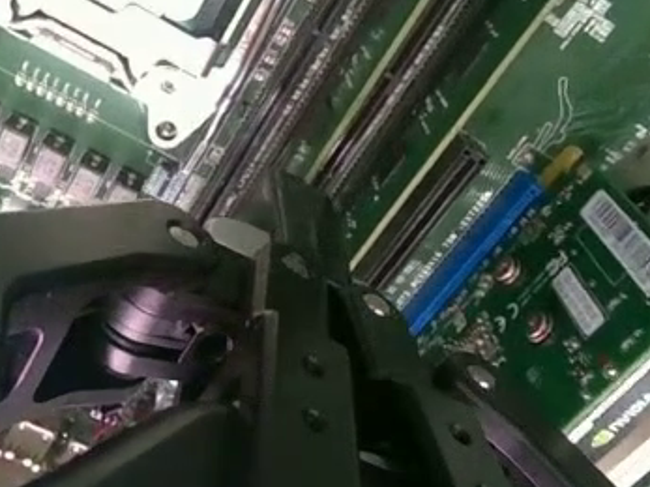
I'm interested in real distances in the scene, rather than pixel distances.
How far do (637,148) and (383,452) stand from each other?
0.103 meters

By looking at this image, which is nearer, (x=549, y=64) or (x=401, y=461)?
(x=401, y=461)

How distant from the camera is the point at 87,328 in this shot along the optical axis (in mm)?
109

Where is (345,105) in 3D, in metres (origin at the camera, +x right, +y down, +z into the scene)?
(0.005, -0.034, 0.184)

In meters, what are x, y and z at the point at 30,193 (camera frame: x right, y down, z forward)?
(-0.079, -0.013, 0.193)

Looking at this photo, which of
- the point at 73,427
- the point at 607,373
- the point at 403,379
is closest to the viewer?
the point at 403,379

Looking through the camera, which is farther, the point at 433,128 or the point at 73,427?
the point at 73,427

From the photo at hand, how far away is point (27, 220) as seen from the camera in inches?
3.83

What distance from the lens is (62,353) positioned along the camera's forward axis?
0.104 meters

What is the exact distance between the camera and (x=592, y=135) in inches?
7.66

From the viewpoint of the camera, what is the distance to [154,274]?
108 millimetres

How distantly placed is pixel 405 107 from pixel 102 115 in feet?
0.248

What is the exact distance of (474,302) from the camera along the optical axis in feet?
0.632

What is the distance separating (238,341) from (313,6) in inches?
3.74

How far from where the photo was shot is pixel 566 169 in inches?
7.30

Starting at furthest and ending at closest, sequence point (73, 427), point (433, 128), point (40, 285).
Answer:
point (73, 427) > point (433, 128) > point (40, 285)

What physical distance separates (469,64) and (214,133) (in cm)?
6.3

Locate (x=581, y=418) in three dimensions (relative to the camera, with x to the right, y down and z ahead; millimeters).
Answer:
(48, 33, 146)

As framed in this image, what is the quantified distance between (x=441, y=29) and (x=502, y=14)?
16 mm

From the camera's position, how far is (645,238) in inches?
5.97

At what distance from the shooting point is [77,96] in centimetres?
18.1

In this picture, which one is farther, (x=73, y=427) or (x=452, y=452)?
(x=73, y=427)

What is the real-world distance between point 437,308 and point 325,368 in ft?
0.368
